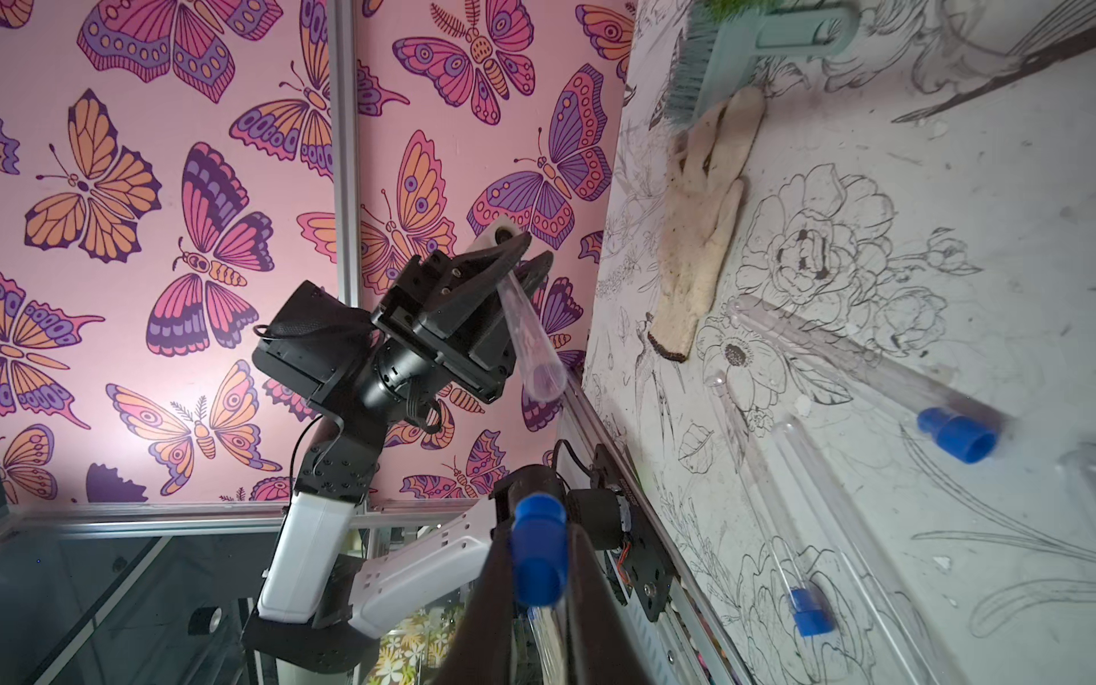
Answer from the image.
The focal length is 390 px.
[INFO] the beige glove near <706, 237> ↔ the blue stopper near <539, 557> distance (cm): 29.7
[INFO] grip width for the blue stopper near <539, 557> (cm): 1.2
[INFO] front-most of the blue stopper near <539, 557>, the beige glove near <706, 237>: blue stopper
